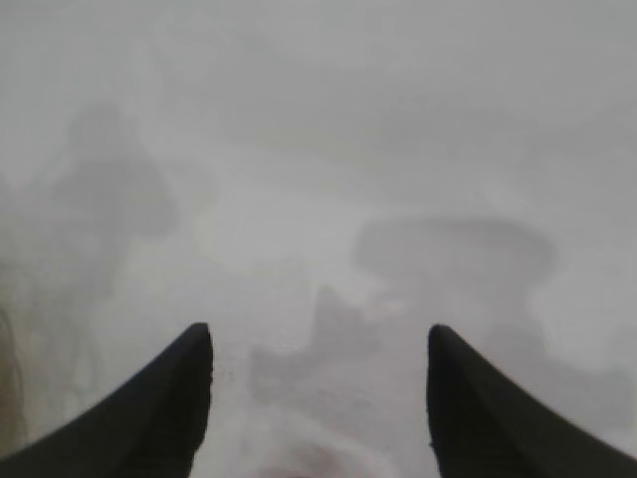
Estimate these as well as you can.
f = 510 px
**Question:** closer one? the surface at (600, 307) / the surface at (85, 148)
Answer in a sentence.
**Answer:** The surface at (600, 307) is the nearer one.

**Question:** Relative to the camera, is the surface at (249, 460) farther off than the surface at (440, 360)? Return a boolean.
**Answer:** true

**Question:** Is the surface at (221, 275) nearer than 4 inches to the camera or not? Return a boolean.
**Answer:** false

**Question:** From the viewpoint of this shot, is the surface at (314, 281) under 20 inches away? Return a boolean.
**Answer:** true

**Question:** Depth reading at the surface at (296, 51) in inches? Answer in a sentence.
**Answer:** That's 10.4 inches.

